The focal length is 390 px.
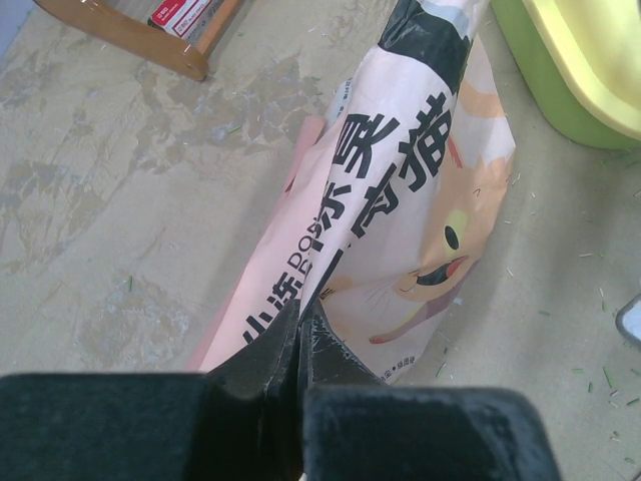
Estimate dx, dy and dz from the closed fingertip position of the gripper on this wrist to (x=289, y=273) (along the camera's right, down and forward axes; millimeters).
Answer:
(-6, -13, 11)

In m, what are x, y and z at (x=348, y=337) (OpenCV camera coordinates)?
(0.010, 0.040, 0.169)

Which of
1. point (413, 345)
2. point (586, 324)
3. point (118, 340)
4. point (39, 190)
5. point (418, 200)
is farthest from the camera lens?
point (39, 190)

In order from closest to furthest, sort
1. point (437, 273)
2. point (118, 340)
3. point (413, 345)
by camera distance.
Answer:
point (437, 273) < point (413, 345) < point (118, 340)

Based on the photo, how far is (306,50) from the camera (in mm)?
339

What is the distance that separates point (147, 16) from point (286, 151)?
0.633 feet

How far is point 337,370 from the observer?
85 millimetres

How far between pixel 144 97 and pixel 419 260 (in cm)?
30.6

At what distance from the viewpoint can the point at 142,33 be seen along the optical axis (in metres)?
0.314

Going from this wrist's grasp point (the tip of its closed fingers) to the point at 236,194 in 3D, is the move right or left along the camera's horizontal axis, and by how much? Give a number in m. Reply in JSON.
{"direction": "left", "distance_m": 0.064}

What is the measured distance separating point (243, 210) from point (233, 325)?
169mm

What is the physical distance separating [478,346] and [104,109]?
37.0 centimetres

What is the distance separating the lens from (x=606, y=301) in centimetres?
27.5

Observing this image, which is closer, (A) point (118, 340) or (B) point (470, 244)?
(B) point (470, 244)

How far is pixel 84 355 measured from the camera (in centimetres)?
30.3

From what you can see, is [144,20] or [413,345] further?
[144,20]

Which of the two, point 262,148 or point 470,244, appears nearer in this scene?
point 470,244

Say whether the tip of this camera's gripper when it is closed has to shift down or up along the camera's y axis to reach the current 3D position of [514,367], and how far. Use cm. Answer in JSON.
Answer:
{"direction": "down", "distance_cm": 6.2}

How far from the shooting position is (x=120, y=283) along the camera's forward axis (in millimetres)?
312

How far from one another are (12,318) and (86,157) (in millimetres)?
146

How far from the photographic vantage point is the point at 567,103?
258 mm

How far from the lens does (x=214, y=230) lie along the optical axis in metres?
0.313

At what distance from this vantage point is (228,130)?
33.1cm

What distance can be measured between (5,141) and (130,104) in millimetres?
121

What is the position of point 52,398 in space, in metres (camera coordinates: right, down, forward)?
(-0.024, 0.013, 0.033)

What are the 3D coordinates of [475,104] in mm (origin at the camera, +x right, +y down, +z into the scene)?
(74, -69, 192)

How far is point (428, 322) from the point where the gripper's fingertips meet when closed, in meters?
0.086
